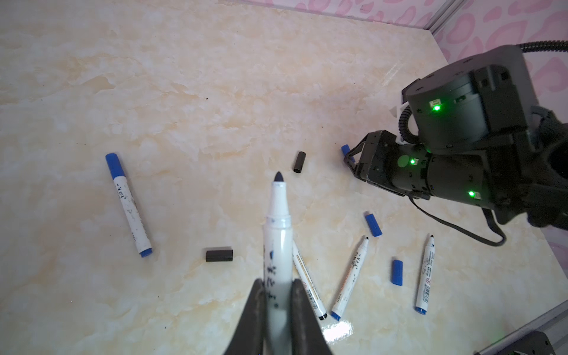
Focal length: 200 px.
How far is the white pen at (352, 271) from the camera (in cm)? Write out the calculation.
True size: about 12.2 cm
Edge pixels: (334, 318), (367, 237)
Apparent size = sqrt((367 - 334)^2 + (318 - 237)^2) = 87 px
Distance = focal length * true size / apparent size = 200 * 12.2 / 87 = 28.0 cm
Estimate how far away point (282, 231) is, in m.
0.081
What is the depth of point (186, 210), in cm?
27.8
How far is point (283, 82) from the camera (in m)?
0.400
